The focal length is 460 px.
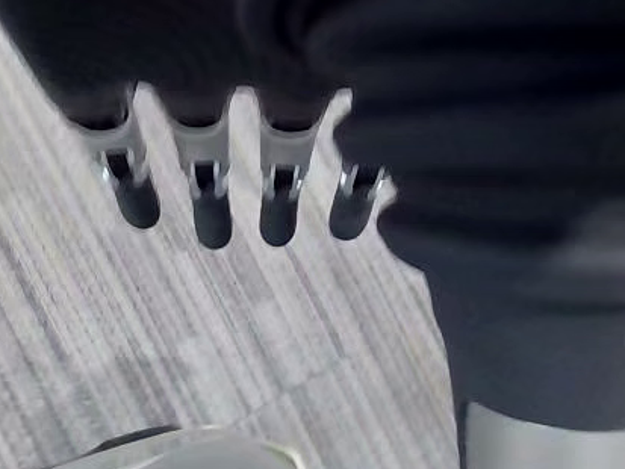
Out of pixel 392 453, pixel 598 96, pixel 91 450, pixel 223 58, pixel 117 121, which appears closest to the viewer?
pixel 598 96

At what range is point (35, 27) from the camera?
0.07 metres

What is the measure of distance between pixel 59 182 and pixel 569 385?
50.6cm

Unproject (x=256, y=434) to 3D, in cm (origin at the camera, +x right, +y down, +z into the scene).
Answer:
(-6.0, 21.3, 46.0)

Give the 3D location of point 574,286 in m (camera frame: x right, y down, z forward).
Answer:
(0.032, 0.007, 0.056)

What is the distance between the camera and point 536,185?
0.183 feet

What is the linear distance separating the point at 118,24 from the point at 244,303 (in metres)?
0.45

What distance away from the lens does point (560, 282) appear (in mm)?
57

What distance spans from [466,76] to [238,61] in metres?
0.04

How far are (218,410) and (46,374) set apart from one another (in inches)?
6.59

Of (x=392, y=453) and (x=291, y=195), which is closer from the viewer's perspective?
(x=291, y=195)

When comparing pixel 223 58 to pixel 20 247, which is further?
pixel 20 247

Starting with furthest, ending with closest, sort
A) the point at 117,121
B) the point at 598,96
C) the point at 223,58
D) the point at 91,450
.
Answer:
the point at 91,450 > the point at 117,121 > the point at 223,58 > the point at 598,96

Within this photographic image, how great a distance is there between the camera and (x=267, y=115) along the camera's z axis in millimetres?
109

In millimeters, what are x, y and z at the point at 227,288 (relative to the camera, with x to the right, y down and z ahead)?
(-95, 60, 503)

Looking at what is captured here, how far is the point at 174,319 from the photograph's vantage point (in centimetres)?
46.8

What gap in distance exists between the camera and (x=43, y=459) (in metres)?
0.38

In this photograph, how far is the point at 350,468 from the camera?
488 mm

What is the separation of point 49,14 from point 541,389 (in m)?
0.09

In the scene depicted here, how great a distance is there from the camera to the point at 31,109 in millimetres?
482

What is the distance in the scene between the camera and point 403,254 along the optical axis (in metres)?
0.07

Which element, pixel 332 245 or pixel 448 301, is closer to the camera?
pixel 448 301

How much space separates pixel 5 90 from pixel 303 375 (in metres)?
0.43
